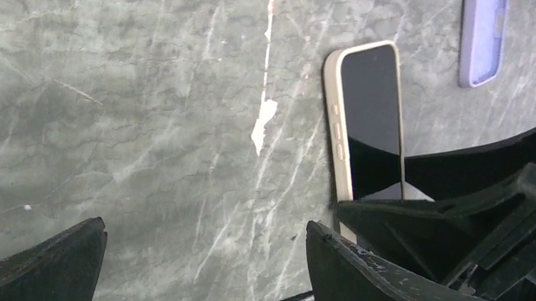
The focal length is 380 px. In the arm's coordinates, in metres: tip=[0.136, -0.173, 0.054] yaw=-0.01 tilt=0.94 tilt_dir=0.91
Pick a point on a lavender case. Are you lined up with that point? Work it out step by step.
Lavender case: pixel (478, 11)
Going straight down, the gripper lands at: (147, 205)
Offset right in the picture ≈ 0.346 m
Offset up in the picture ≈ 0.140 m
Picture right, in the arm's axes = (cos(yaw), sin(yaw)) = (cos(-0.01), sin(-0.01)) = (1.000, -0.010)
Picture up, in the arm's axes = (-sin(yaw), cos(yaw)) = (0.010, 1.000)
Move = offset right × picture right + offset up × picture up = 0.346 × (1.000, -0.010) + 0.140 × (0.010, 1.000) = (0.347, 0.137) m
New position = tip + move = (0.136, -0.173) + (0.347, 0.137) = (0.483, -0.036) m
Length of the move = √(0.347² + 0.137²) = 0.373 m
Lined up (within 0.02 m)? 0.373 ≥ 0.02, so no
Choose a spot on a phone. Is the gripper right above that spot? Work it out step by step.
Phone: pixel (360, 68)
Going straight down, the gripper lands at: (147, 205)
Offset right in the picture ≈ 0.157 m
Offset up in the picture ≈ 0.075 m
Picture right, in the arm's axes = (cos(yaw), sin(yaw)) = (cos(-0.01), sin(-0.01)) = (1.000, -0.010)
Picture up, in the arm's axes = (-sin(yaw), cos(yaw)) = (0.010, 1.000)
Move = offset right × picture right + offset up × picture up = 0.157 × (1.000, -0.010) + 0.075 × (0.010, 1.000) = (0.158, 0.073) m
New position = tip + move = (0.136, -0.173) + (0.158, 0.073) = (0.294, -0.100) m
Length of the move = √(0.158² + 0.073²) = 0.174 m
Lined up (within 0.02 m)? 0.174 ≥ 0.02, so no
